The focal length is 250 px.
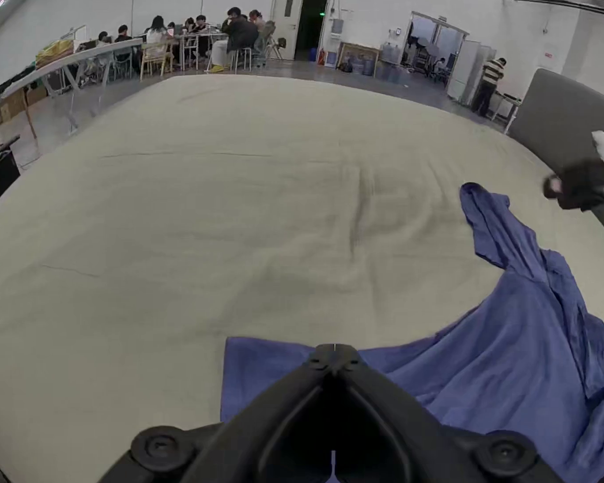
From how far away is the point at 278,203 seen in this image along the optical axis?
34.1 centimetres

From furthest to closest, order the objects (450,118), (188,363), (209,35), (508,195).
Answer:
(209,35) → (450,118) → (508,195) → (188,363)

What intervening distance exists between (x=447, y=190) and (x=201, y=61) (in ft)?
18.61

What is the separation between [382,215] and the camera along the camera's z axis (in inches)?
13.60

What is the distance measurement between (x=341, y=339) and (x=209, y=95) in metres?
0.87

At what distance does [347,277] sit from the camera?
26.4 cm

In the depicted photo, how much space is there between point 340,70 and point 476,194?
6.31 meters

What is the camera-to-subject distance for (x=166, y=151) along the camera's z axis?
0.43 m

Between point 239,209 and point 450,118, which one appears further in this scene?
point 450,118

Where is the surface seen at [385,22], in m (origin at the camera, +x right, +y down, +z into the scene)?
(1.899, -5.655, 4.546)

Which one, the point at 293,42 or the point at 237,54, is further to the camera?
the point at 293,42

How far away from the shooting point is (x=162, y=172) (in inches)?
14.95

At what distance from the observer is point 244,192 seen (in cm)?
35.5

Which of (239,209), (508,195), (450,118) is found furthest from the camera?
(450,118)

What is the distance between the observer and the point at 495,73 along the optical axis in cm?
370.5

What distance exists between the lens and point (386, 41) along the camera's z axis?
490.3cm

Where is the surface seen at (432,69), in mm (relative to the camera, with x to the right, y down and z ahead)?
(3647, -5141, 5542)

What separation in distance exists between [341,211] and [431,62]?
806.4 centimetres

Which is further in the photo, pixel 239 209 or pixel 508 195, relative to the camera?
pixel 508 195

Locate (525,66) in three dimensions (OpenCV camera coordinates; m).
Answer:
(6.513, -5.432, 4.181)

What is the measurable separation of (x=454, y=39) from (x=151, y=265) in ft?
27.92

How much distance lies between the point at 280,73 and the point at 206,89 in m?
4.26

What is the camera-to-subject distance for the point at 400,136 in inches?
23.68
